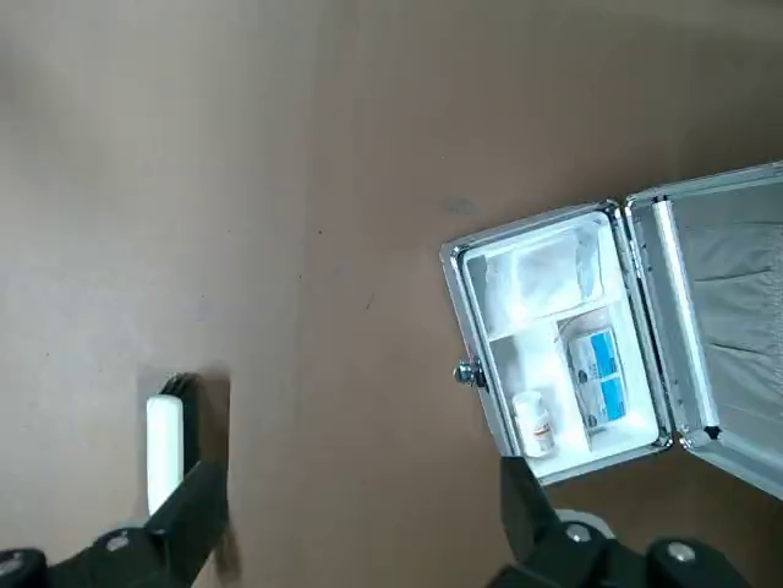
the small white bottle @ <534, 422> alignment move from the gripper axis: 0.146 m right / 0.104 m down
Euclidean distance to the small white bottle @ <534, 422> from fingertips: 0.348 m
